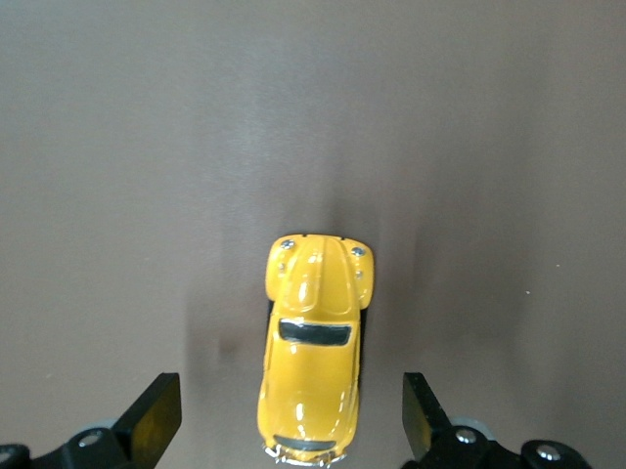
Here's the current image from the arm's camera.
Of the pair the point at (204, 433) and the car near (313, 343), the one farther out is the point at (204, 433).
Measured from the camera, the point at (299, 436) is 0.156m away.
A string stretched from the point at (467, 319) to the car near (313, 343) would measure 0.080m.
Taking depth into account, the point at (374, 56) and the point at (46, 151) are 0.161m apart.
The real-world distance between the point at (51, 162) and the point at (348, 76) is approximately 0.147m.
